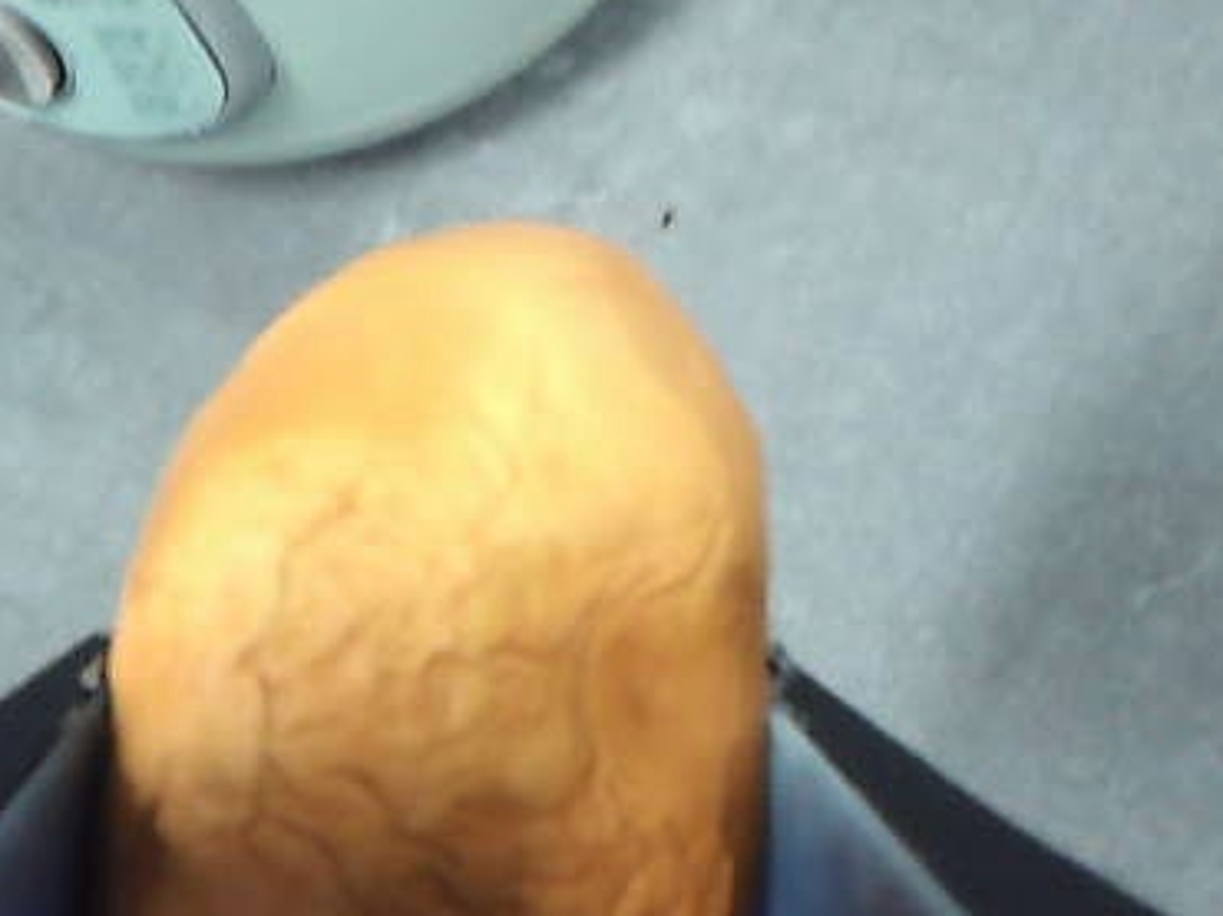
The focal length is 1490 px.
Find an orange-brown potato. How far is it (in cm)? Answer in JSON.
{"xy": [434, 669], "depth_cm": 9.5}
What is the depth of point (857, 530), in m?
0.35
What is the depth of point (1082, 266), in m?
0.37
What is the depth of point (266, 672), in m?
0.10
